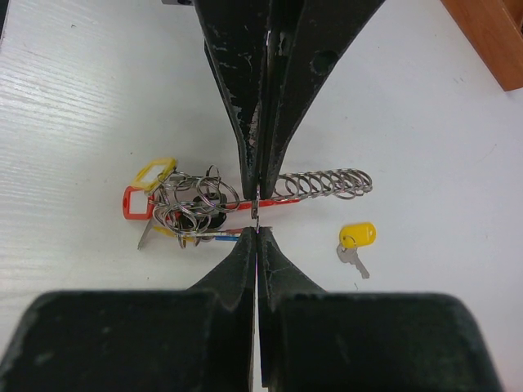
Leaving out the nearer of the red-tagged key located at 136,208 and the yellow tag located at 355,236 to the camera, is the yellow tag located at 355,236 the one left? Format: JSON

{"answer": "yes"}

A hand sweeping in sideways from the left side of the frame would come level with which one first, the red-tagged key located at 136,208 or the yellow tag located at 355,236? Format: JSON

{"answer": "the red-tagged key"}

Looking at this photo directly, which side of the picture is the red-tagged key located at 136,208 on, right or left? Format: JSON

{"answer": "left"}

